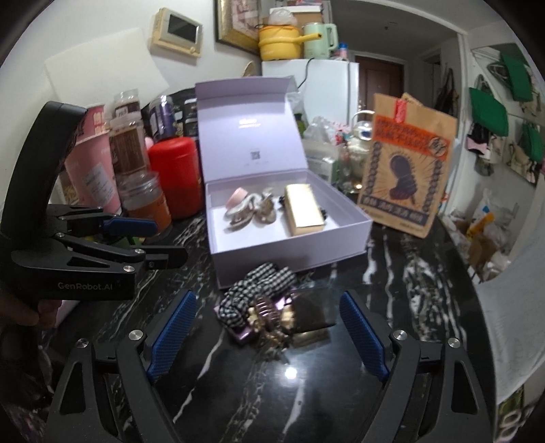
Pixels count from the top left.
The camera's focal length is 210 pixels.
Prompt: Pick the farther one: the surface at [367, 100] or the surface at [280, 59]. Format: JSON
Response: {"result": "surface at [367, 100]"}

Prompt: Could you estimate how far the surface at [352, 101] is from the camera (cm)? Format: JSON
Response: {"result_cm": 85.5}

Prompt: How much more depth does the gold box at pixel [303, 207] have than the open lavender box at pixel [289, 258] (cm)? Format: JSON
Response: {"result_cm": 6.3}

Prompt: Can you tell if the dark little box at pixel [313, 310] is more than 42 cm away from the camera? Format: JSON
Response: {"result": false}

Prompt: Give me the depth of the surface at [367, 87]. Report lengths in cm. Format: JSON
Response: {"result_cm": 270.7}

